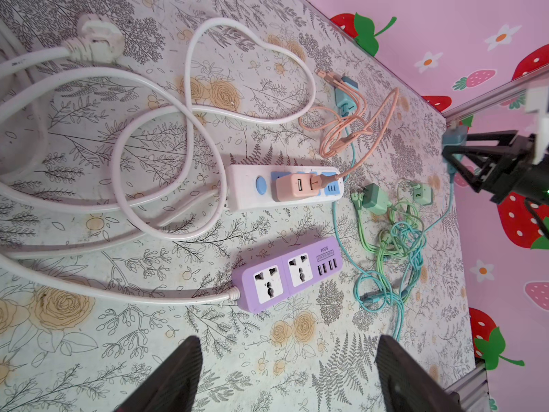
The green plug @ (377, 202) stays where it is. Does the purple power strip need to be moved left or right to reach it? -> right
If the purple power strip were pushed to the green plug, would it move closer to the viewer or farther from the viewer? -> farther
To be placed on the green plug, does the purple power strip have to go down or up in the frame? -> up
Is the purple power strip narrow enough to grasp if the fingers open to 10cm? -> yes
